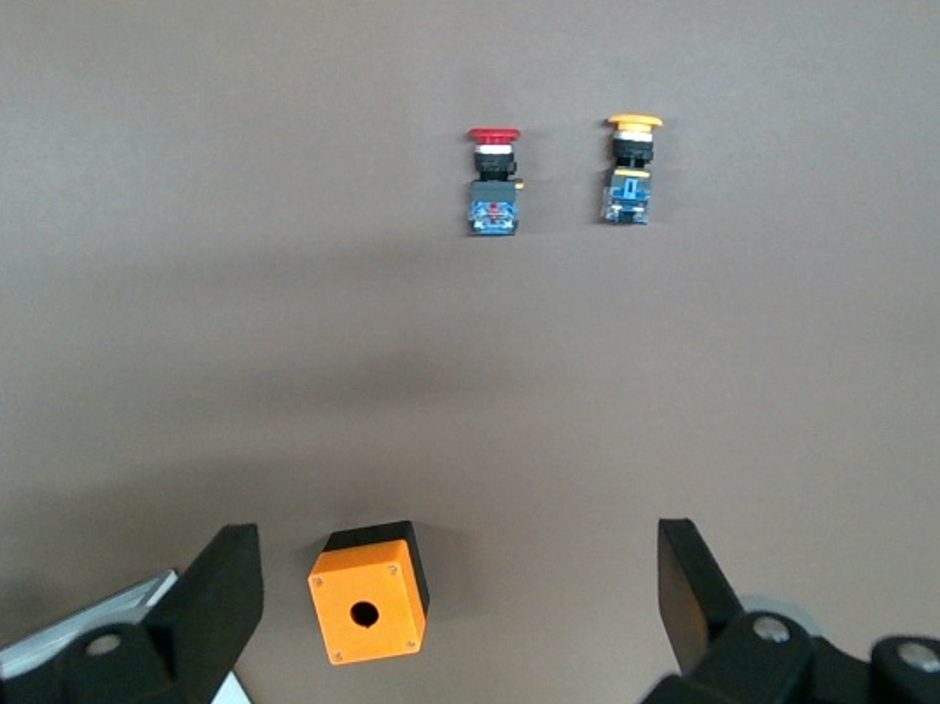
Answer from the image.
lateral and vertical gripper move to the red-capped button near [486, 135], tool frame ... Right by 0.2 centimeters and up by 13.0 centimeters.
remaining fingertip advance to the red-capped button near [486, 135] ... 33.4 centimeters.
